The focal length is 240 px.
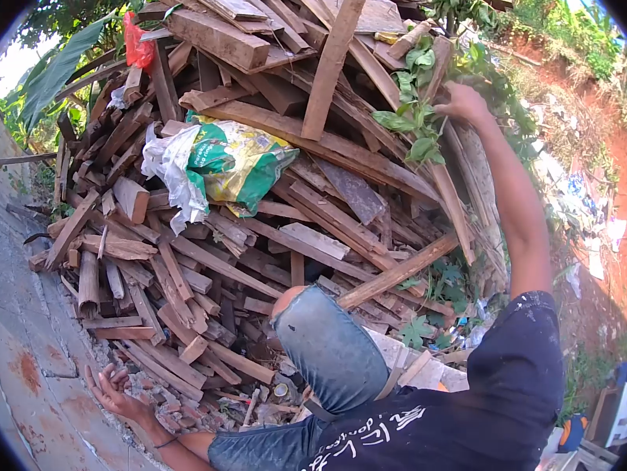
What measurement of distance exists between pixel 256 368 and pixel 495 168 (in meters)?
1.012

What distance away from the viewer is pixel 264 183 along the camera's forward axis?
683mm

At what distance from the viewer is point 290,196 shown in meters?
0.841

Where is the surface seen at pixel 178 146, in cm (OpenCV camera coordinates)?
(-39.1, -25.9, 58.6)

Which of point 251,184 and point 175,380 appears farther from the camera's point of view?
point 175,380

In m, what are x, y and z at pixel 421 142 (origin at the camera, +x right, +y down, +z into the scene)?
(0.274, -0.241, 0.540)

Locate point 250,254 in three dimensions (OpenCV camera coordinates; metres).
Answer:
(-0.323, 0.094, 1.200)

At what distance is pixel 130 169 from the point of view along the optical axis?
32.14 inches

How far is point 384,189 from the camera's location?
36.84 inches

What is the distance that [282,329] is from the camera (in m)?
0.311

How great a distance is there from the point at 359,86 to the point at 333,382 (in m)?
0.789

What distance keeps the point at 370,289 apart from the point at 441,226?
690mm

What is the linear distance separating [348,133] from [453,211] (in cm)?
45.6

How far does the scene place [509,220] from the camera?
0.272 m

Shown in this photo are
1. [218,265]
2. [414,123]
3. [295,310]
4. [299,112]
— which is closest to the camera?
[295,310]

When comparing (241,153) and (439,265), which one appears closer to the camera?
(241,153)

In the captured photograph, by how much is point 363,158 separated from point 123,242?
958 millimetres

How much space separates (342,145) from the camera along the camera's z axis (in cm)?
73.0

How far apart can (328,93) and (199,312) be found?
34.24 inches

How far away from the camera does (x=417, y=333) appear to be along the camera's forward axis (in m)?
0.856

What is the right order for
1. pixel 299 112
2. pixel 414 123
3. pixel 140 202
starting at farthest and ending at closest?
pixel 299 112 → pixel 140 202 → pixel 414 123

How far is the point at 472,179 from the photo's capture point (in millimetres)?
831
